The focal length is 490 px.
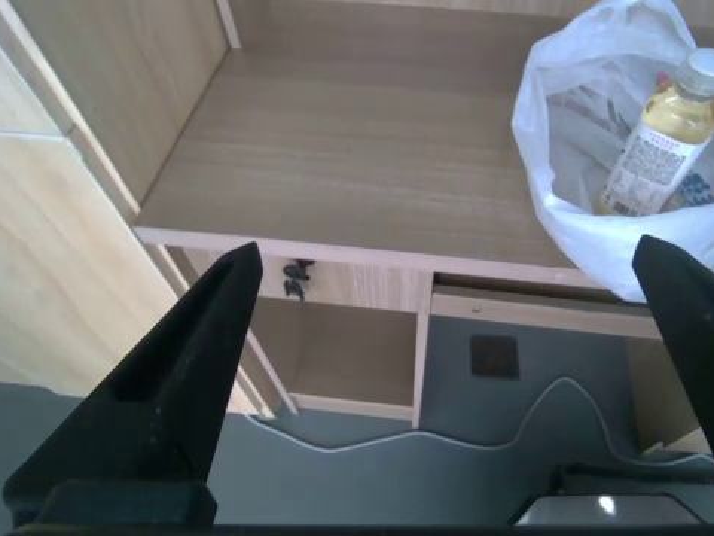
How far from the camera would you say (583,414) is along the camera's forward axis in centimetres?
106.4

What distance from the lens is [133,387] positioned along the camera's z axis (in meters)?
0.090

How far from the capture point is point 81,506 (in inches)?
2.63

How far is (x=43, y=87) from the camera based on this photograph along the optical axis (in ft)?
1.386

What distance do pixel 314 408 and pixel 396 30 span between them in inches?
31.05

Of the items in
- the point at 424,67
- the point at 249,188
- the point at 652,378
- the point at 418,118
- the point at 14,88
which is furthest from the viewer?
the point at 652,378

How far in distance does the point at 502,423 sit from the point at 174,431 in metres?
1.093

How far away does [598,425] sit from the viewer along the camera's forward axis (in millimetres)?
1048

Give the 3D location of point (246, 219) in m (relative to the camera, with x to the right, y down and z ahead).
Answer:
(-0.113, -0.049, 0.525)

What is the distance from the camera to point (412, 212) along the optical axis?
520 mm

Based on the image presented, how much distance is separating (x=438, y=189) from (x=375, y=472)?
2.369 feet

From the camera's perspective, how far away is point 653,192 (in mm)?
445

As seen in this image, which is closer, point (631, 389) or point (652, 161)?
point (652, 161)

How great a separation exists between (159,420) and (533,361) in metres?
1.179

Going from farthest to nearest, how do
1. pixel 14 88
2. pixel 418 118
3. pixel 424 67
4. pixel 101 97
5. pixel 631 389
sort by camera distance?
1. pixel 631 389
2. pixel 424 67
3. pixel 418 118
4. pixel 101 97
5. pixel 14 88

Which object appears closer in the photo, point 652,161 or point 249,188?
point 652,161

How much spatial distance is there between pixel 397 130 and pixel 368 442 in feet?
2.385

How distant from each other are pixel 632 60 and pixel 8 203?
2.316 ft

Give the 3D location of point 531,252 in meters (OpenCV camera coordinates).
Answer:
(0.176, -0.015, 0.483)

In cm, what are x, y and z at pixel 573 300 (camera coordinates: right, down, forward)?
(25.9, 3.9, 56.8)

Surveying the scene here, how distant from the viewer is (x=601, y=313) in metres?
0.554

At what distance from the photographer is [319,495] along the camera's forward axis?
102.4 cm

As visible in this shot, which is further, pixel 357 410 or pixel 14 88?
pixel 357 410
